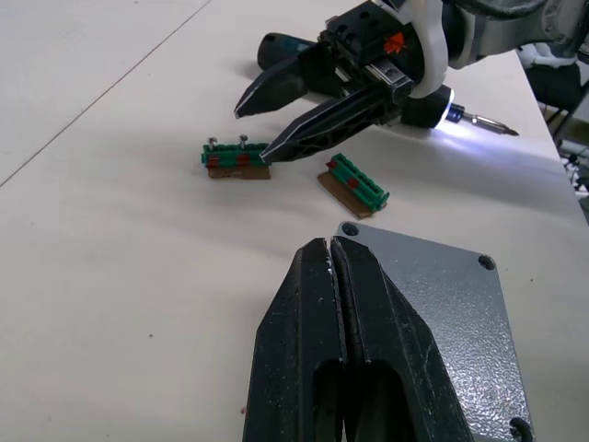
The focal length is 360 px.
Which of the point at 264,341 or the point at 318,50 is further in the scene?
the point at 318,50

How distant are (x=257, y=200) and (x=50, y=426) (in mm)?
143

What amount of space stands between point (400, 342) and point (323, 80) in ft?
0.765

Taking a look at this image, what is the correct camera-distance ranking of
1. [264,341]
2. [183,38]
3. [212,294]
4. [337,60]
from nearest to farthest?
[264,341] < [212,294] < [337,60] < [183,38]

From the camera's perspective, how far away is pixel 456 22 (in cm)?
21.0

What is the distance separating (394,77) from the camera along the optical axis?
0.193m

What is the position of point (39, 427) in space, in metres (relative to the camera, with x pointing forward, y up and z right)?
(0.129, -0.075, -0.092)

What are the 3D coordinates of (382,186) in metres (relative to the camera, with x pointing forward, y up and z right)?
(0.247, 0.023, 0.060)

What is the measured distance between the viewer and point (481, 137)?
31.3 cm

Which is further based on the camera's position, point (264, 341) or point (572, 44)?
point (572, 44)

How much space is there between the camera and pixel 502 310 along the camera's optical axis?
12.8cm

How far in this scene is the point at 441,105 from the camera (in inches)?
10.82

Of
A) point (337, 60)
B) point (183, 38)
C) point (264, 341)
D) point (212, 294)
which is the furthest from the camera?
point (183, 38)

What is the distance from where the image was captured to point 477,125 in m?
0.323

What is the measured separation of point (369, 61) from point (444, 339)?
5.92 inches

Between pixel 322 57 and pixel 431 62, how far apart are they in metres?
0.073

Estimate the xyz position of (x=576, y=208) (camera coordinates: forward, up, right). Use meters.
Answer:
(0.271, 0.009, 0.215)

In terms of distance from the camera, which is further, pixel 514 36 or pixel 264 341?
pixel 514 36

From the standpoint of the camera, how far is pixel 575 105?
3.482 ft

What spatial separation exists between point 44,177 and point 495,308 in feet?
0.789

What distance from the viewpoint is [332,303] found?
0.218ft

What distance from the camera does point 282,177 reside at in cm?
23.6

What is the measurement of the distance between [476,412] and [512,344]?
0.029 m
